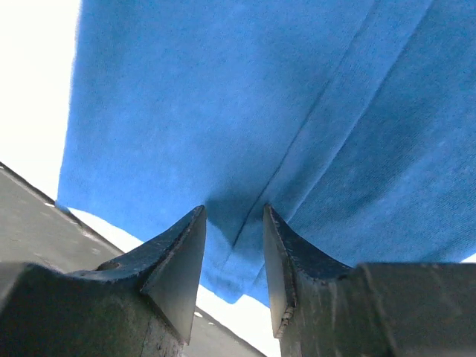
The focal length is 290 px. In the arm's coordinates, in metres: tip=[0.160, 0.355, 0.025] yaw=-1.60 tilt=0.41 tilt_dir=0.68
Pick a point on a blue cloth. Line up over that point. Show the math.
Blue cloth: pixel (328, 111)
Where the gripper would land: (235, 209)
Gap right in the image ≈ 0.038 m
Gap up in the image ≈ 0.054 m
Image right, in the arm's axes = (cos(yaw), sin(yaw)) = (cos(-1.60), sin(-1.60)) = (-0.029, -1.000)
Image up, in the arm's axes = (-sin(yaw), cos(yaw)) = (1.000, -0.029)
Move = gap right × image right + gap up × image up = 0.038 × (-0.029, -1.000) + 0.054 × (1.000, -0.029) = (0.053, -0.040) m
Target = tip + move = (0.160, 0.355) + (0.053, -0.040) = (0.213, 0.315) m
Length of the move = √(0.053² + (-0.040)²) = 0.066 m
Lined up to begin with (within 0.02 m)? 0.066 ≥ 0.02, so no
